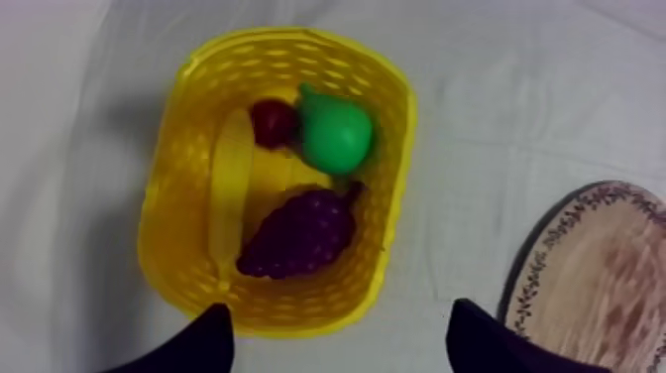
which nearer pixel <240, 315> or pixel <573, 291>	pixel <240, 315>
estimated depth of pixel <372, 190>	12.4 inches
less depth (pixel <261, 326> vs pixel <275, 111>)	pixel <261, 326>
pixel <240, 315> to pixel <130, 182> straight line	8.5 inches
